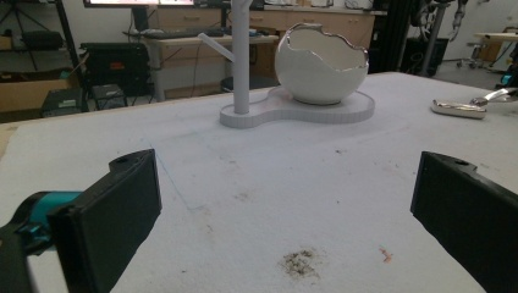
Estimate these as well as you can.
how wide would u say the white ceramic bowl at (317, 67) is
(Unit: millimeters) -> 123 mm
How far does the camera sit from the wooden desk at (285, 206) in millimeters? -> Approximately 204 mm.
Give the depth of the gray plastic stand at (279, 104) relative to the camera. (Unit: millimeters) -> 385 mm, roughly.
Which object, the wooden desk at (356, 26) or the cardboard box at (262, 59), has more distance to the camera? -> Looks like the wooden desk.
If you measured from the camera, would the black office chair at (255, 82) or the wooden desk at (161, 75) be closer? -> I'd say the black office chair.
